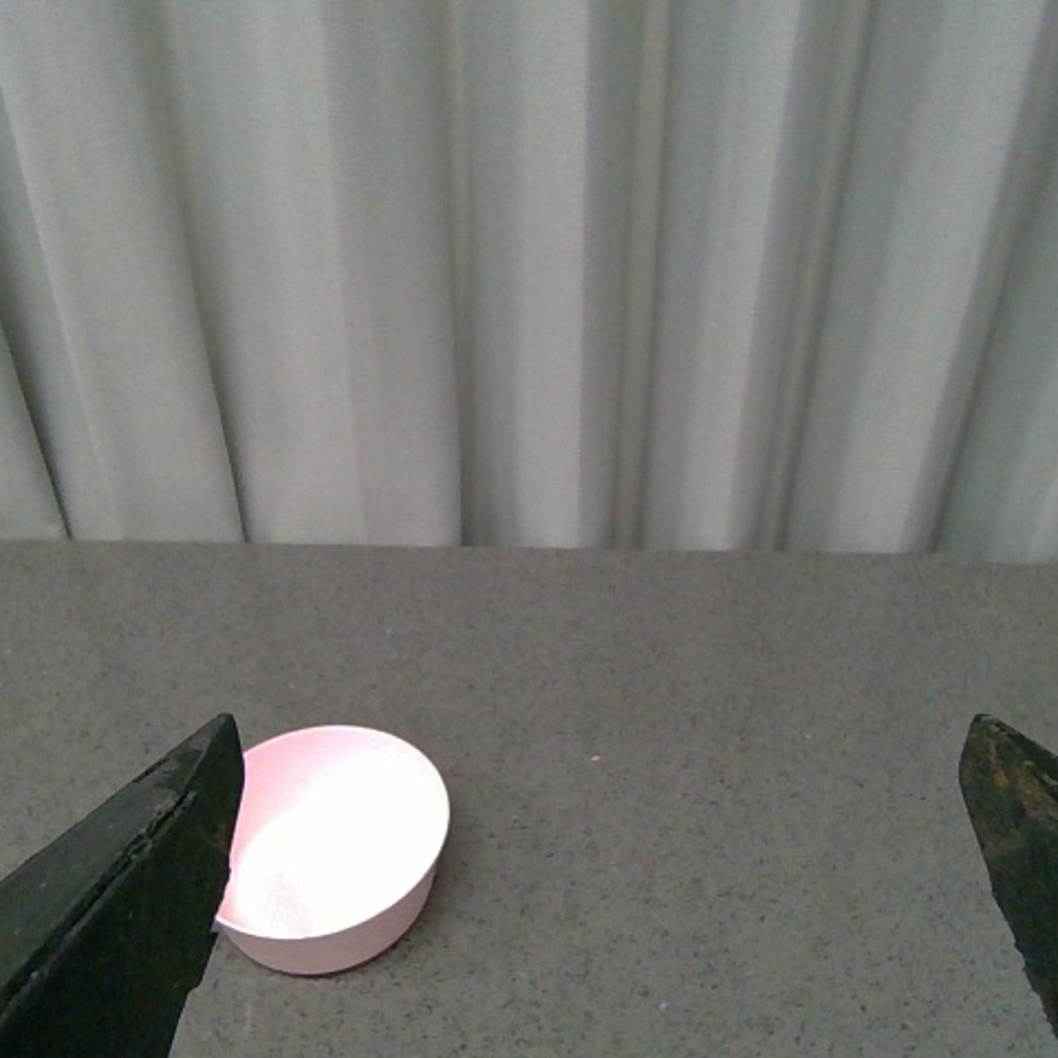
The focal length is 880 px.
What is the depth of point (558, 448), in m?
0.666
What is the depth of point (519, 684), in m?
0.554
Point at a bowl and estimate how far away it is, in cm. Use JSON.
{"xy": [336, 849], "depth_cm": 44.3}
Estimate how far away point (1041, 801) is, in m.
0.085
